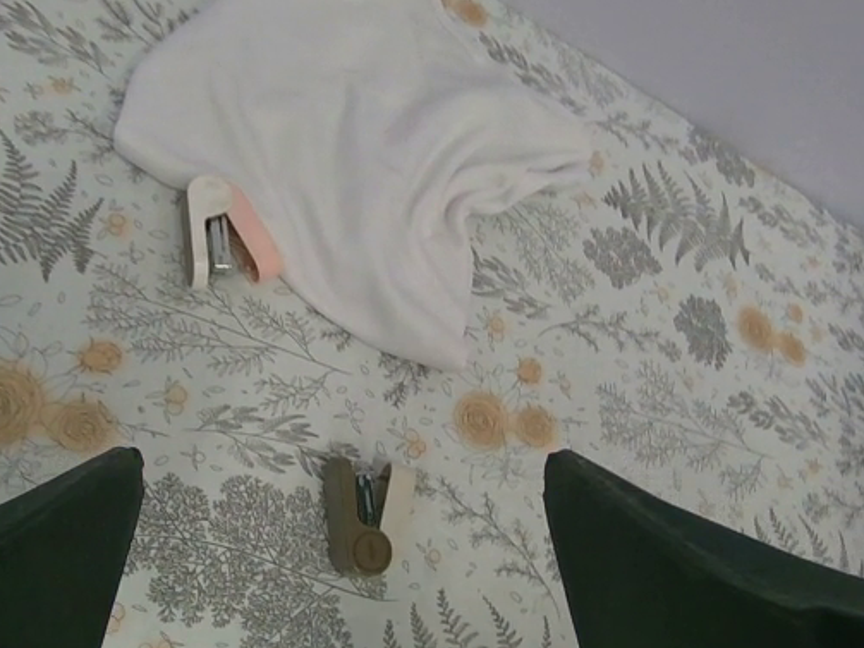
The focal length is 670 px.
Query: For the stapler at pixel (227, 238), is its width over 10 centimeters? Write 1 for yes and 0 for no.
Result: 0
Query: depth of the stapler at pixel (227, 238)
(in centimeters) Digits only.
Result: 38.8
